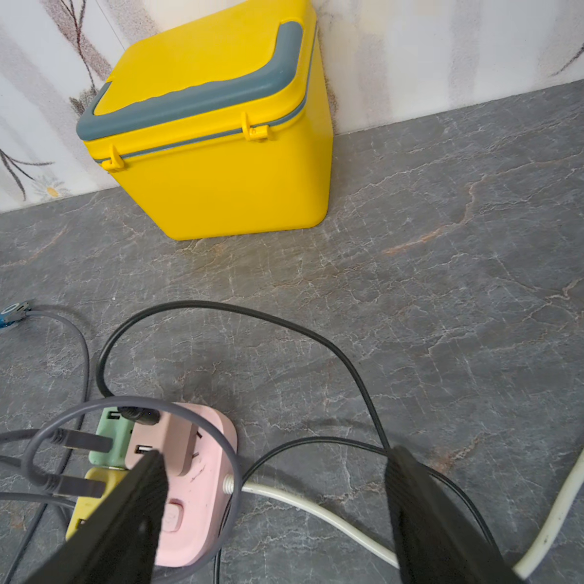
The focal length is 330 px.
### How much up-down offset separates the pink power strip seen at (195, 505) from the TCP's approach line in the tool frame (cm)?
Down by 14.1 cm.

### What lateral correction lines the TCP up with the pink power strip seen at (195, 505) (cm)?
Left by 5.2 cm.

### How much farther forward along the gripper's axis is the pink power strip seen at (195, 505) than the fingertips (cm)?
7.6 cm.

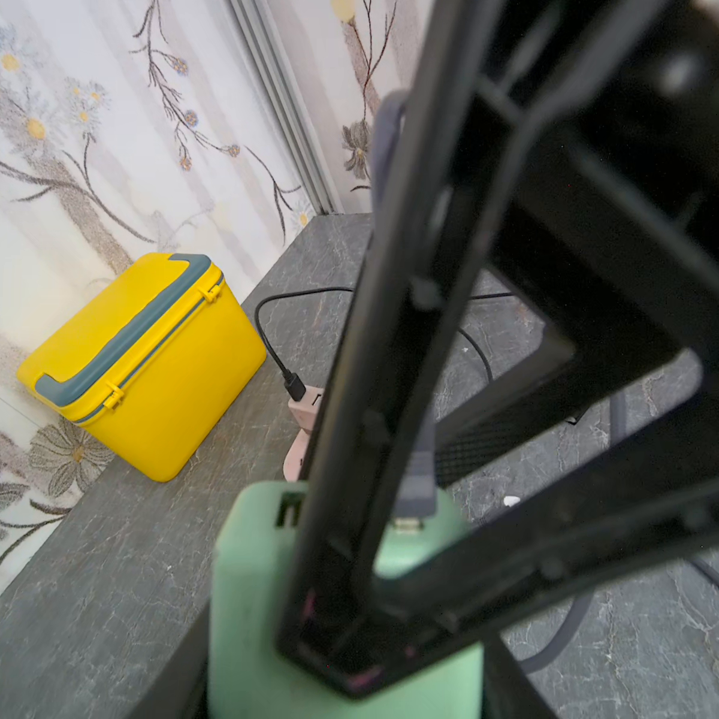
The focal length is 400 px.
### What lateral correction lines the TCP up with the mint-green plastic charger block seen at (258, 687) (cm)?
Left by 1.2 cm.

